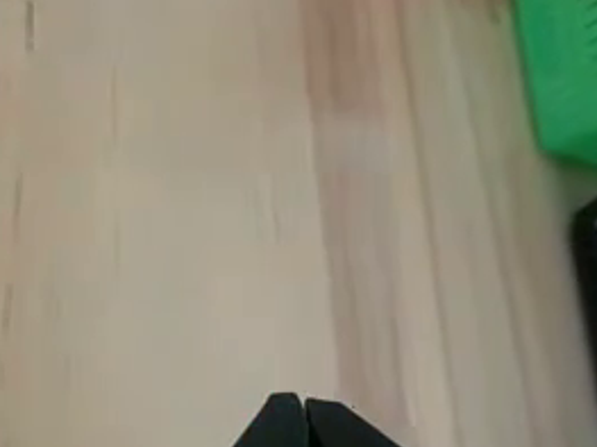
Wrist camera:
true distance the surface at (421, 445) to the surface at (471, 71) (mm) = 155
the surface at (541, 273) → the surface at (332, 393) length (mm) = 123
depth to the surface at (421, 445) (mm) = 233
